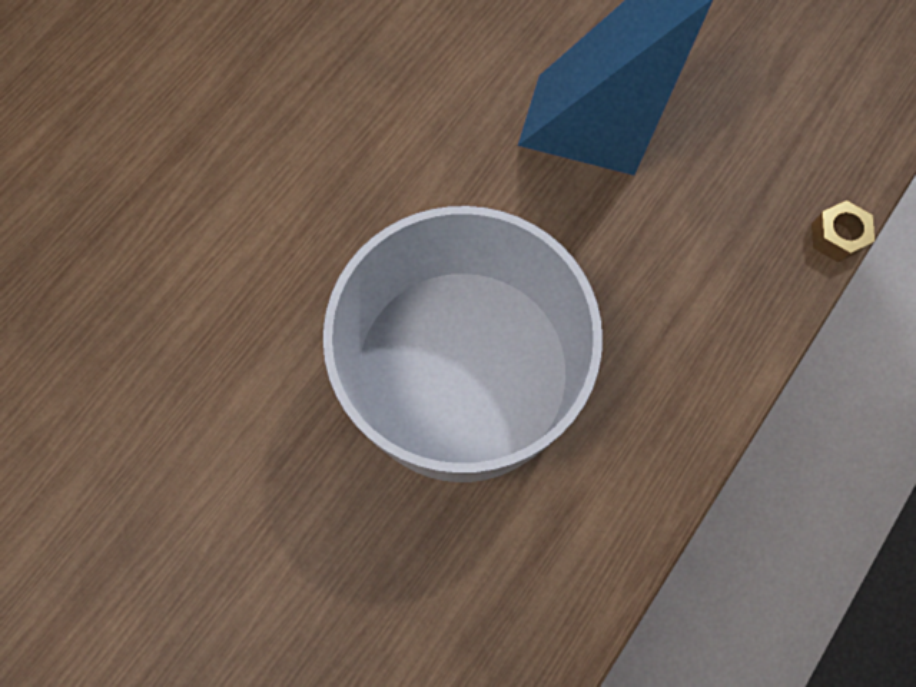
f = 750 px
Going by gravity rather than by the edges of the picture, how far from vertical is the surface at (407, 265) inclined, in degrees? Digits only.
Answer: 3
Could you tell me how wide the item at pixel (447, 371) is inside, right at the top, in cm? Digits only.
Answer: 10.9
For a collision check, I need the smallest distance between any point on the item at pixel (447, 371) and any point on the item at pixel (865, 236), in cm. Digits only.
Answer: 14.4
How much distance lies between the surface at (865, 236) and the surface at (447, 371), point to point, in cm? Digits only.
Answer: 22.7
